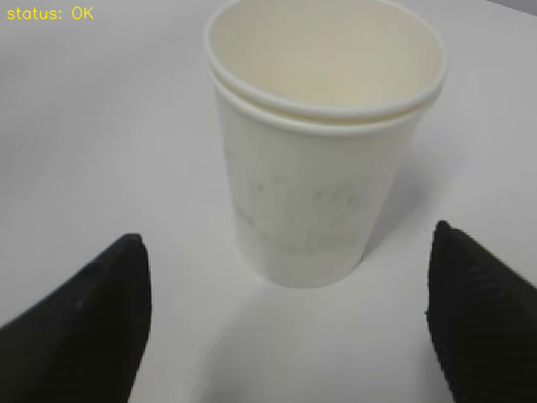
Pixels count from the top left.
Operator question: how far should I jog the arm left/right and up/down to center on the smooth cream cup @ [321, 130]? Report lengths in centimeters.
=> right 0.9 and up 2.0
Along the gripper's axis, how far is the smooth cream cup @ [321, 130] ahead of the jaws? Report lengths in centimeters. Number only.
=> 3.4
